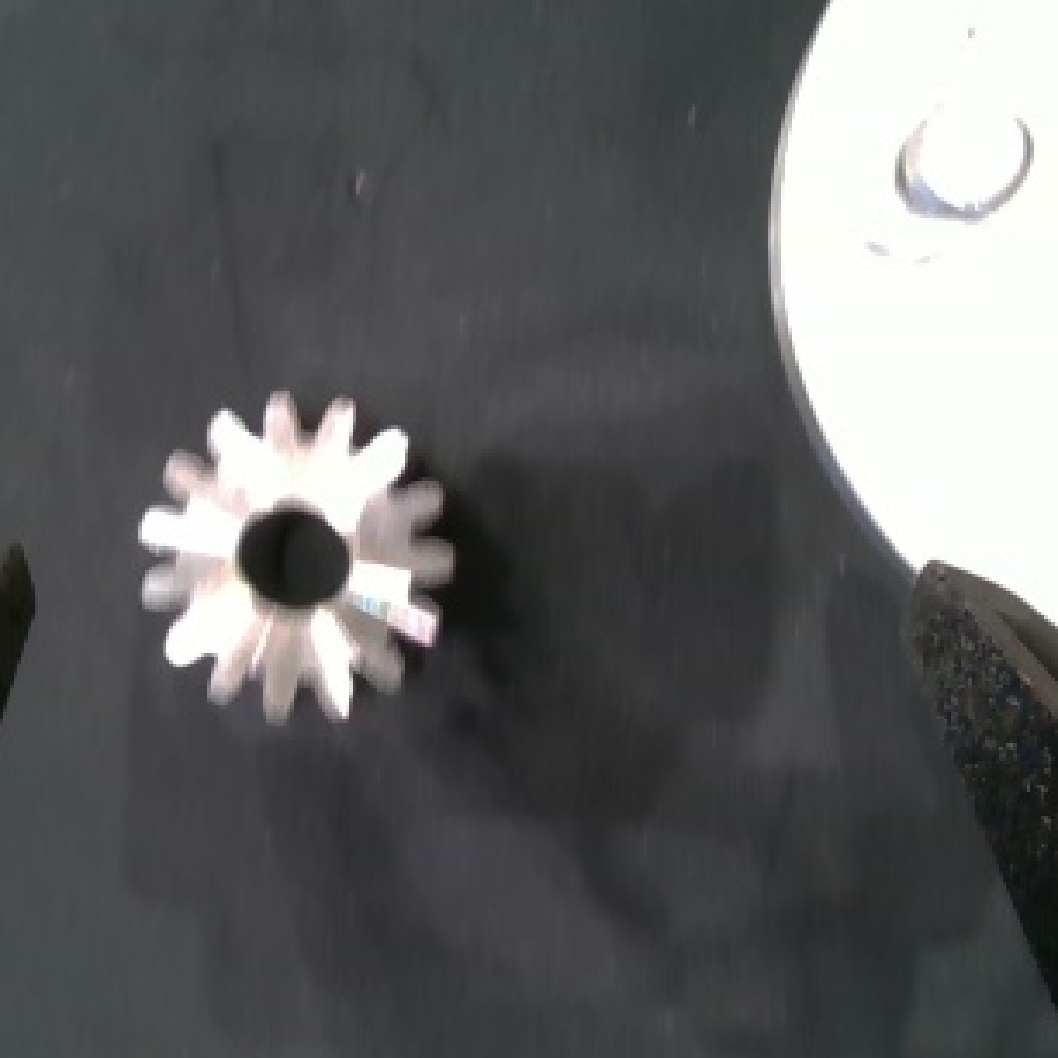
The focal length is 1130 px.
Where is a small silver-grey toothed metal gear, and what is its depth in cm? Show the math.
Pixel: (295, 637)
Edges: (287, 395), (303, 682)
Size in the image = √((303 − 287)² + (682 − 395)²) = 287 px
True size ≈ 3.8 cm
Distance from the camera = focal length × true size ÷ size in the image = 1130 × 3.8 ÷ 287 = 15.0 cm
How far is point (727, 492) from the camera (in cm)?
16.5
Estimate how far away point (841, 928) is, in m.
0.172
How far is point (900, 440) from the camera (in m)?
0.155
